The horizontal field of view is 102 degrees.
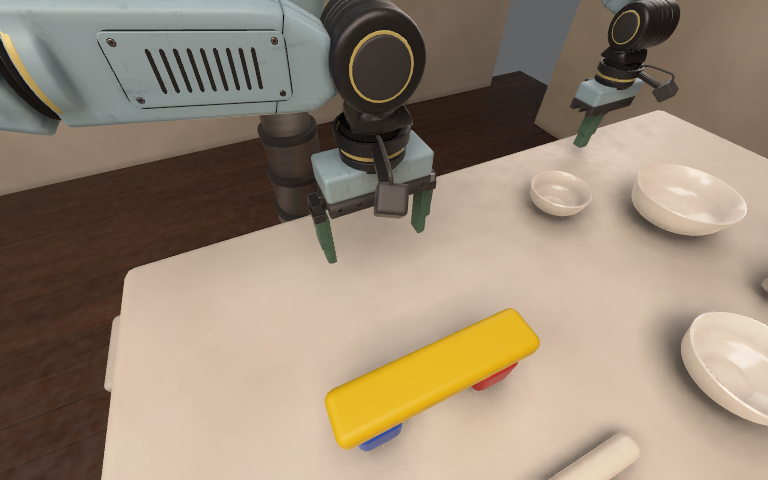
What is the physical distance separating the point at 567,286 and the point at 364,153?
0.375 metres

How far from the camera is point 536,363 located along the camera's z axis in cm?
38.5

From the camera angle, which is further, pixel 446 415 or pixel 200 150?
pixel 200 150

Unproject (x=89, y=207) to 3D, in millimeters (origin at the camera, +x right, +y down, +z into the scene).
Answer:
(-1617, -178, 1708)

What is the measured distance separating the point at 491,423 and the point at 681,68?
1.919 m

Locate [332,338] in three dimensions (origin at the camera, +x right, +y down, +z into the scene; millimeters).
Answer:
(-68, 129, 408)

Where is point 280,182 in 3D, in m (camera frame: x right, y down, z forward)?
(-0.228, -0.127, 0.686)

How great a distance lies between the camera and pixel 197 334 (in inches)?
16.25

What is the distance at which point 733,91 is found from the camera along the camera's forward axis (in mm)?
1295

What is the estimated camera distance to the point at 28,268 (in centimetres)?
143.9

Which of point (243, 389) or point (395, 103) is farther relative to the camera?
point (243, 389)

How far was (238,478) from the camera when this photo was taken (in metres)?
0.313

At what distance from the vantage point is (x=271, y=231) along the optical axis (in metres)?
0.533

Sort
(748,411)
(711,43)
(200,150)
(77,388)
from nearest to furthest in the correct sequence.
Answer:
(748,411) → (77,388) → (711,43) → (200,150)

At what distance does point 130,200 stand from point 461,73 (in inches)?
95.81

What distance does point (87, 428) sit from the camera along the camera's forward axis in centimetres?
101.4

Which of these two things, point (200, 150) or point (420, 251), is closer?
point (420, 251)

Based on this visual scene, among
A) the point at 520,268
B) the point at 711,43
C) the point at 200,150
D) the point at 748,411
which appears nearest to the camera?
the point at 748,411

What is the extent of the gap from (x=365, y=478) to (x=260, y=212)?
61.23 inches

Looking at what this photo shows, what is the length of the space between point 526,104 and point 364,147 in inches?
105.10

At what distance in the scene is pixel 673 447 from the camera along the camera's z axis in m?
0.327

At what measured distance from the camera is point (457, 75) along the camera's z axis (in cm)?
247.7

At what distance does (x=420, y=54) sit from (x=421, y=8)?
2.284 m
